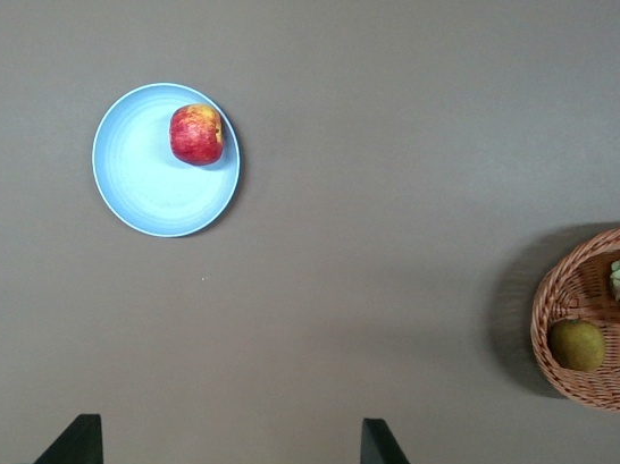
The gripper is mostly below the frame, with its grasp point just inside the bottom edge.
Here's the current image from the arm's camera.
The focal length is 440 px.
Looking down the gripper's axis, how far ahead of the tips is the apple at <194, 133>? Reply in plain English. -> 0.386 m along the approach axis.
To line the hand up with the apple at <194, 133>, how far left or right, and how far up or down? Reply in plain English. -> I'd say 0.070 m to the left and 0.203 m up.
